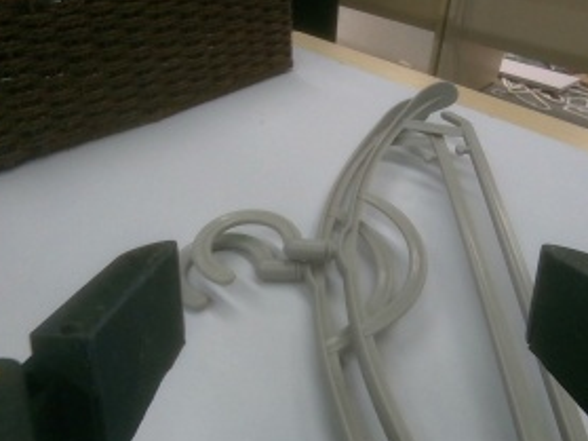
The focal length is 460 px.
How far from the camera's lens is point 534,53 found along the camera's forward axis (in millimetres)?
1571

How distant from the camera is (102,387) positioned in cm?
6.8

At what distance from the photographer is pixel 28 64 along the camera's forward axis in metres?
0.35

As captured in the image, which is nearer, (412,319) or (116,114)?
(412,319)

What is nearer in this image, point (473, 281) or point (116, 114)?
point (473, 281)

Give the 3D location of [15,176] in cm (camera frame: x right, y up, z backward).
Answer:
(-21.7, 3.4, -36.7)

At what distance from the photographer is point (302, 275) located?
275 millimetres

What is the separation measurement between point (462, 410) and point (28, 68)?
0.37m

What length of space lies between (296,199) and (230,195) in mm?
50

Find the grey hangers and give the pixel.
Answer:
(395,243)

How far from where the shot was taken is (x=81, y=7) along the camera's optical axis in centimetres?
35.7

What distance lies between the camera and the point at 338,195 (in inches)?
13.39

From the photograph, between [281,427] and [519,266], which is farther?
[519,266]

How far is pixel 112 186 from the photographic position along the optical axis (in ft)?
1.17

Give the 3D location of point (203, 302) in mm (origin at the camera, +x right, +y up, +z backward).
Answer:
(-51, -47, -260)

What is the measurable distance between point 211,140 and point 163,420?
0.26 metres

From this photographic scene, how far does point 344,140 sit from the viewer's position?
0.41m

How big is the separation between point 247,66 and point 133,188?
0.686 feet
